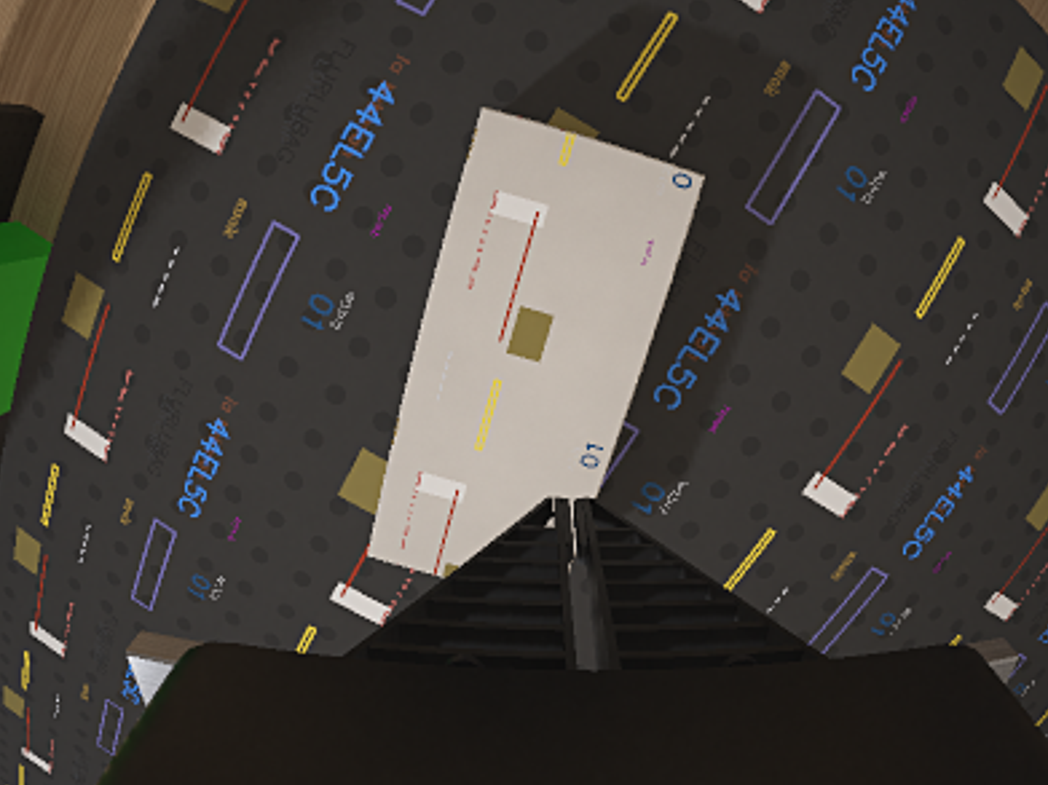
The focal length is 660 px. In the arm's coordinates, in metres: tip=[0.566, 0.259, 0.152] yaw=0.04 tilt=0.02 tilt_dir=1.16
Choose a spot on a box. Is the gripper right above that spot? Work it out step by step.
Box: pixel (529, 336)
Going straight down, the gripper lands at: (554, 374)
Gap right in the picture ≈ -0.010 m
Gap up in the picture ≈ 0.014 m
Picture right, in the arm's axes = (cos(yaw), sin(yaw)) = (cos(0.04), sin(0.04)) = (0.999, 0.040)
Picture up, in the arm's axes = (-sin(yaw), cos(yaw)) = (-0.040, 0.999)
Move = gap right × picture right + gap up × picture up = -0.010 × (0.999, 0.040) + 0.014 × (-0.040, 0.999) = (-0.011, 0.014) m
New position = tip + move = (0.566, 0.259) + (-0.011, 0.014) = (0.555, 0.273) m
Distance to move = √((-0.011)² + 0.014²) = 0.018 m
Lined up (within 0.02 m)? 0.018 < 0.02, so yes
